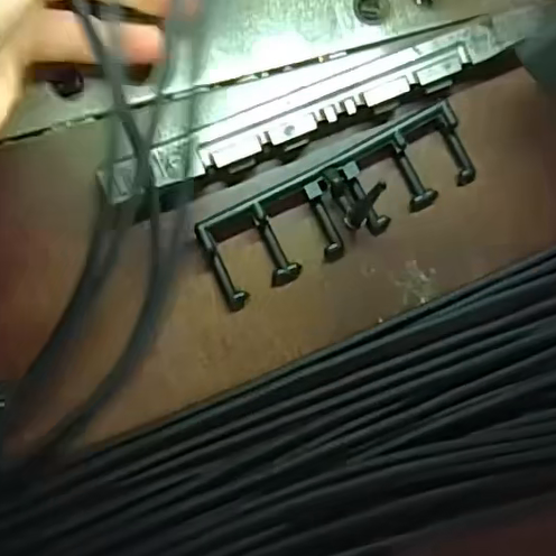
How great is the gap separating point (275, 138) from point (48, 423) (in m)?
0.129

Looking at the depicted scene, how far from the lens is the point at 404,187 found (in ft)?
0.842

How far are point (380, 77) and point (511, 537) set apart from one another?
0.622ft

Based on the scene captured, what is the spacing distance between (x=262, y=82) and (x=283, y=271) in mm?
74

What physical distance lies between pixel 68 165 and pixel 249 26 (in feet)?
0.286

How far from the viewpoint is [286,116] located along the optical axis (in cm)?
23.6

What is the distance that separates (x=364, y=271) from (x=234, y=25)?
0.108 m

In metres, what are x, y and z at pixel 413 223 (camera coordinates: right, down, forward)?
(0.054, -0.022, 0.258)

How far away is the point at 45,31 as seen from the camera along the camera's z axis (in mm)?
220

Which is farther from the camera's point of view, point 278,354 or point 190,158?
point 278,354

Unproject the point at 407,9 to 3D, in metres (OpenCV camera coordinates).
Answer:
(0.052, -0.107, 0.254)

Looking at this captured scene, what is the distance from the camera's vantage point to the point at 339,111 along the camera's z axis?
235 mm

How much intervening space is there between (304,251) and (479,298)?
7.2 cm

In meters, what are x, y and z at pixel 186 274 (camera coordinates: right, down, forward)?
(-0.034, -0.002, 0.250)

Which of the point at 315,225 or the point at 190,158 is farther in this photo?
the point at 315,225

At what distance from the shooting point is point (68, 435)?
0.800 ft

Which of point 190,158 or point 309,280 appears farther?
point 309,280

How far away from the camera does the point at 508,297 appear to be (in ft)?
0.842

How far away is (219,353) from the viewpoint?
255 mm

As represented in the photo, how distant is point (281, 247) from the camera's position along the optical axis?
255mm

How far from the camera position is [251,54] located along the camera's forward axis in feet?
0.822
